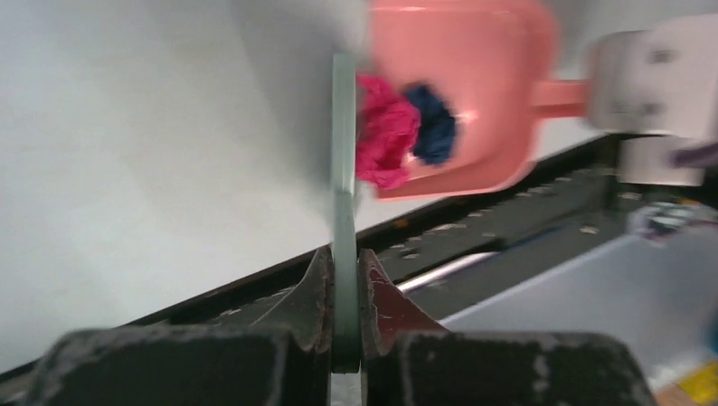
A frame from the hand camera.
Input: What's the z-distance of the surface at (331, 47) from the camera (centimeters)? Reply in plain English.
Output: The distance from the camera to the surface at (331, 47) is 25.4 centimeters.
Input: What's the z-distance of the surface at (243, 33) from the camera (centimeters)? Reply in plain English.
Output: The distance from the camera to the surface at (243, 33) is 23.3 centimeters.
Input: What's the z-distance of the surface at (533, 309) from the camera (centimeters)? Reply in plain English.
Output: The distance from the camera to the surface at (533, 309) is 46.8 centimeters.
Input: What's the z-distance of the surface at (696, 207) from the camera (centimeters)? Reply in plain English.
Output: The distance from the camera to the surface at (696, 207) is 47.7 centimeters.
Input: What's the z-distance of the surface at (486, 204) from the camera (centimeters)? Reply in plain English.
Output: The distance from the camera to the surface at (486, 204) is 36.8 centimeters.
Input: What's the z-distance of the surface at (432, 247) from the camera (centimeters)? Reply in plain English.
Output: The distance from the camera to the surface at (432, 247) is 36.6 centimeters.
